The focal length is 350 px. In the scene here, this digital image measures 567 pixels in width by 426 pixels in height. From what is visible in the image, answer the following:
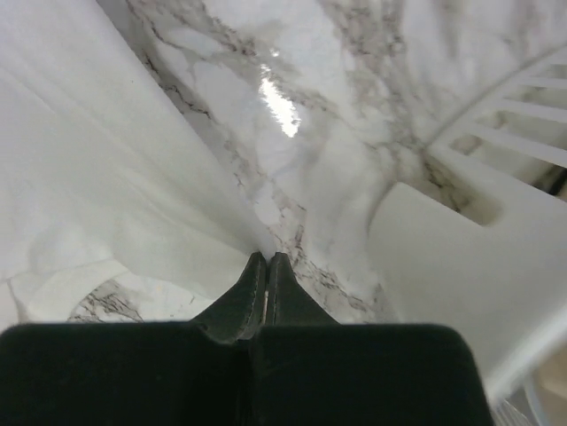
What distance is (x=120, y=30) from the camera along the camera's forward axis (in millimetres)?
186

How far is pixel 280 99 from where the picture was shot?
221 millimetres

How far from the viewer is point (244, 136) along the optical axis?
0.23 m

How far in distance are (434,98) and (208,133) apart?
0.16 meters

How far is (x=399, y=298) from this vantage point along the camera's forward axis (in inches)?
8.21

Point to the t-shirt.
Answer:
(106, 177)

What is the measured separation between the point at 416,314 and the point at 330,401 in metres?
0.17

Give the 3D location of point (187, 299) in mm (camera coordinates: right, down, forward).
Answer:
(-81, 69, 284)

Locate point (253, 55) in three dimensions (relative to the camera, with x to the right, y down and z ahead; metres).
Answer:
(-0.019, -0.094, 0.205)

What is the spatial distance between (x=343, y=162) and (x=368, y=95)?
4.9 centimetres

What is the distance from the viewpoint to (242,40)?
0.20 meters

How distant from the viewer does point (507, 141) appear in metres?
0.20

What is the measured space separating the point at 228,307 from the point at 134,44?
0.17 meters

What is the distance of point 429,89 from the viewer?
9.27 inches

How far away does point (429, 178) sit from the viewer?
271 millimetres

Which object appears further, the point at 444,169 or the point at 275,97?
the point at 444,169

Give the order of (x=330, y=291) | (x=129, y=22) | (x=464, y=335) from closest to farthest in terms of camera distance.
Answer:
(x=464, y=335), (x=129, y=22), (x=330, y=291)

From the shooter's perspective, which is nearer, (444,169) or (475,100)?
(475,100)
